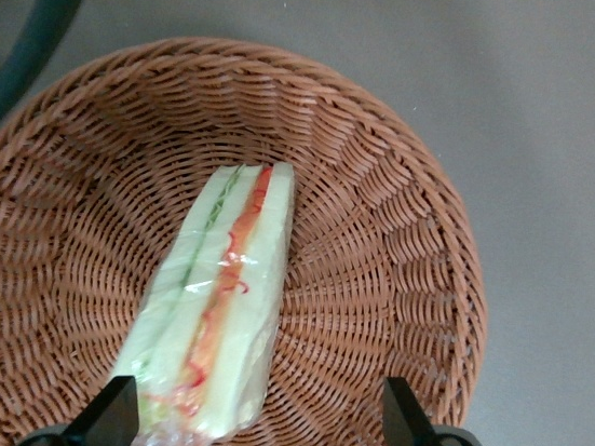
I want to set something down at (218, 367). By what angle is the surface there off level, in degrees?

approx. 37 deg

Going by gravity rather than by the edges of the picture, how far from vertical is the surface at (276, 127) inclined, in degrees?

approx. 31 deg

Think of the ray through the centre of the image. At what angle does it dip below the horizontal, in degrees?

approx. 88 deg

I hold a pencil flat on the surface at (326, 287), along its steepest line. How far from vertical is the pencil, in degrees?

approx. 81 deg

